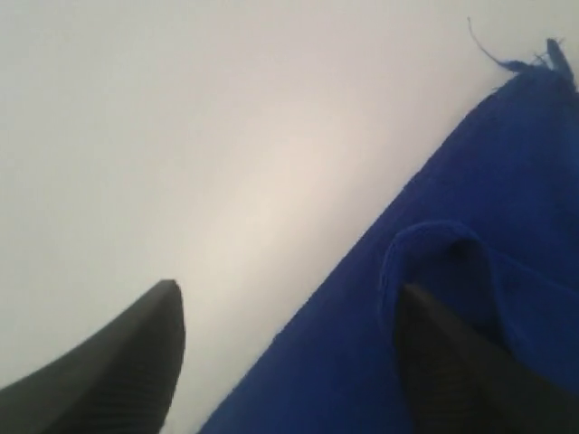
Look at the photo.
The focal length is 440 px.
<question>Between the spot at pixel (37, 223) and the spot at pixel (113, 365), which is at greater depth?</question>
<answer>spot at pixel (37, 223)</answer>
<question>Between the spot at pixel (398, 185) and the spot at pixel (238, 98), which is at greater depth?</question>
<answer>spot at pixel (238, 98)</answer>
<question>Between the spot at pixel (185, 310) and the spot at pixel (65, 189), which is at greater depth?</question>
<answer>spot at pixel (65, 189)</answer>
<question>What is the distance between the spot at pixel (113, 365) and the spot at pixel (238, 98), measured point to point, in inches?</question>
<answer>7.5</answer>
<question>i need the depth for the spot at pixel (59, 134)
In inches, please.</question>
<answer>11.2</answer>
<question>Checking: how far is the spot at pixel (185, 310) from the spot at pixel (37, 223), in inches?</question>
<answer>4.6</answer>
<question>How far apart, point to point, are the spot at pixel (59, 134) and the spot at pixel (398, 185), in inches?</question>
<answer>8.4</answer>
